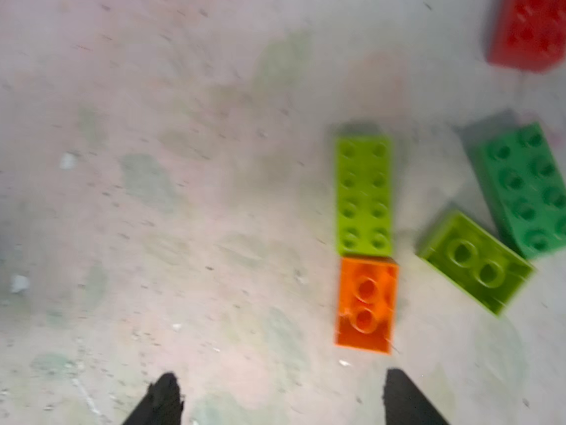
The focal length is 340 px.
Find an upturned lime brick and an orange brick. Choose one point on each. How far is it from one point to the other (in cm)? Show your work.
Upturned lime brick: pixel (475, 261), depth ~ 18.2 cm
Orange brick: pixel (367, 305), depth ~ 19.1 cm
Offset in the image plane ~ 6.1 cm
Depth offset = 19.1 - 18.2 = 0.9 cm
Total distance = sqrt(offset in the image plane**2 + depth offset**2) = sqrt(6.1**2 + 0.9**2) = 6.2 cm
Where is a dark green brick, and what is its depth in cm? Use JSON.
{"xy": [529, 190], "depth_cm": 17.7}
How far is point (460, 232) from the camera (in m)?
0.18
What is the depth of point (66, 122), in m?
0.26
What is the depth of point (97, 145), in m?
0.25
